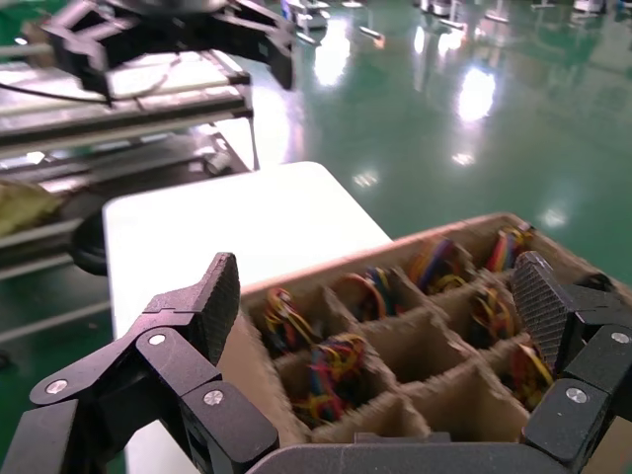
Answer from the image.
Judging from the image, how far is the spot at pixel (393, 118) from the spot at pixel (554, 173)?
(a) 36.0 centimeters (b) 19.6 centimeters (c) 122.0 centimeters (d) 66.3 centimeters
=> (c) 122.0 centimeters
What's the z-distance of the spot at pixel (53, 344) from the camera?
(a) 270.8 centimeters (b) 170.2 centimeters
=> (b) 170.2 centimeters
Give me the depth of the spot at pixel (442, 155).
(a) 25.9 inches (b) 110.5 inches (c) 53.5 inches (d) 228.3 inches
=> (b) 110.5 inches
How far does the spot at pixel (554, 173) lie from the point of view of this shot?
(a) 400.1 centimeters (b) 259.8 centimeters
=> (b) 259.8 centimeters
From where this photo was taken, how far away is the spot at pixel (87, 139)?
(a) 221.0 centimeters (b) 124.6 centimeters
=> (b) 124.6 centimeters
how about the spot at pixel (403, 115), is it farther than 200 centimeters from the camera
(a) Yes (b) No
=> (a) Yes
